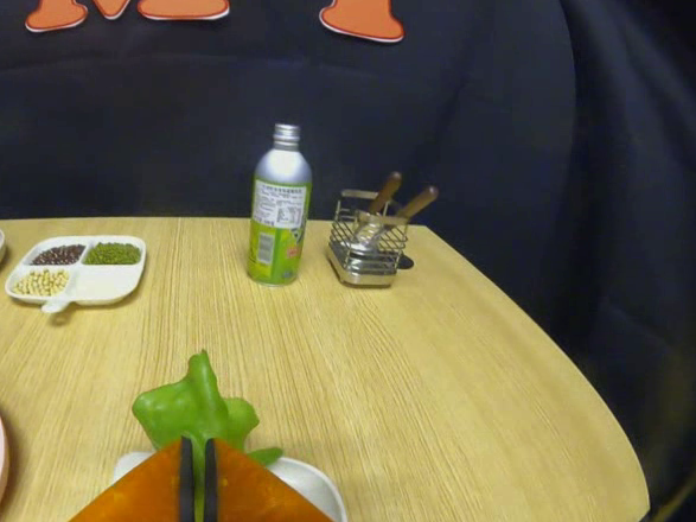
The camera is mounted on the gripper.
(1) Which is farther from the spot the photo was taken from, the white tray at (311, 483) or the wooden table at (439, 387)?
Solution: wooden table
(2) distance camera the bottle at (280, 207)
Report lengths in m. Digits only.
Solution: 0.407
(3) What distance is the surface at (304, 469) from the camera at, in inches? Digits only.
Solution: 8.1
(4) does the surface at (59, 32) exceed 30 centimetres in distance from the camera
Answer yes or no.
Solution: Yes
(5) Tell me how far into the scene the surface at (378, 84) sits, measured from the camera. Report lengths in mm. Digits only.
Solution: 654
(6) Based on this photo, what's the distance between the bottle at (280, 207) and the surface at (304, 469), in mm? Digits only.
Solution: 295
